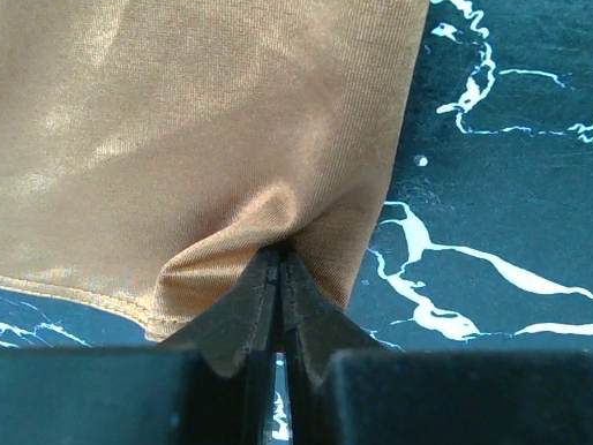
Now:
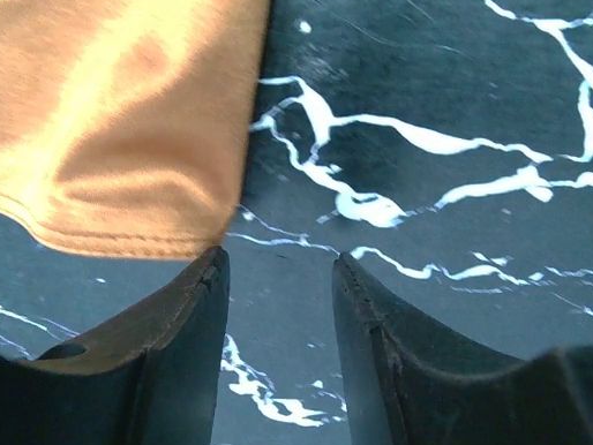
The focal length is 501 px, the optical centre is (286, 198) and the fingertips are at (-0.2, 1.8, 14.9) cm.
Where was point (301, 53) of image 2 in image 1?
[413, 184]
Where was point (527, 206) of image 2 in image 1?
out of view
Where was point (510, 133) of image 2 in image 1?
out of view
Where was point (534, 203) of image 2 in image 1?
out of view
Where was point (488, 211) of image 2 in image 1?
[566, 347]
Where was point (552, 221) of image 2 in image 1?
out of view
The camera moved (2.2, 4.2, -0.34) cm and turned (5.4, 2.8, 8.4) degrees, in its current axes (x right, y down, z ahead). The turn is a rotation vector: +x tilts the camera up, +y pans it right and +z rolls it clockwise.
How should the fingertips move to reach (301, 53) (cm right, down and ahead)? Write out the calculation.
Match in image 1: (413, 184)
Lens distortion: small
With the camera's turn undone = (413, 184) rotated by (-5.4, -2.8, -8.4) degrees = (387, 215)
Disparity in y = 215 - 53 = 162 px
Pixels from centre = 215 - 198 = 17 px
Depth = (focal length * move down - pixels from centre * move ahead) / disparity = (501 * 4.2 - 17 * (-0.34)) / 162 = (2104.2 - (-5.78)) / 162 = 2109.98 / 162 = 13.0 cm
Right of the camera = (x - centre x) * depth / focal length = (301 - 286) * 13.0 / 501 = 0.4 cm
Down from the camera = (y - centre y) * depth / focal length = (53 - 198) * 13.0 / 501 = -3.8 cm
From the fingertips = (right, down, depth) - fingertips = (0.4, -3.8, 13.0) - (-0.2, 1.8, 14.9) = (0.6, -5.6, -1.9) cm
Is that point where the fingertips would close? no
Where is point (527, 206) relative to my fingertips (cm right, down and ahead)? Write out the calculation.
Match in image 1: out of view, so can't triangulate
Depth by eye ≈ 14.8 cm
Right of the camera = (x - centre x) * depth / focal length = (527 - 286) * 14.8 / 501 = 7.1 cm
Down from the camera = (y - centre y) * depth / focal length = (206 - 198) * 14.8 / 501 = 0.2 cm
From the fingertips = (right, down, depth) - fingertips = (7.1, 0.2, 14.8) - (-0.2, 1.8, 14.9) = (7.3, -1.6, -0.1) cm
Is that point where the fingertips would close? no
